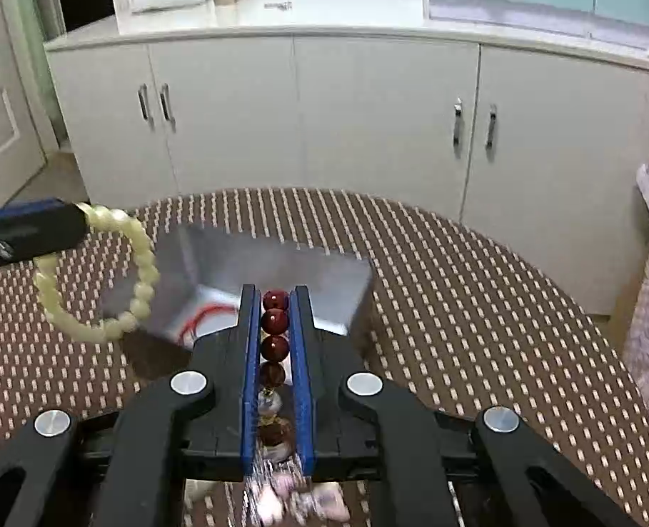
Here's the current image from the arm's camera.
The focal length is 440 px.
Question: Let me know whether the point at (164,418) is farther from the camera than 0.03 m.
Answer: yes

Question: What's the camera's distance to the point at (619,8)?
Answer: 0.643 m

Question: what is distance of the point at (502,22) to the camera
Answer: 0.755 m

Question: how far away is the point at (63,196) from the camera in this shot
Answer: 1.736 m

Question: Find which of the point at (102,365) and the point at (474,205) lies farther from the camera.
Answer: the point at (474,205)

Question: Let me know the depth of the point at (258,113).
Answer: 0.931 m

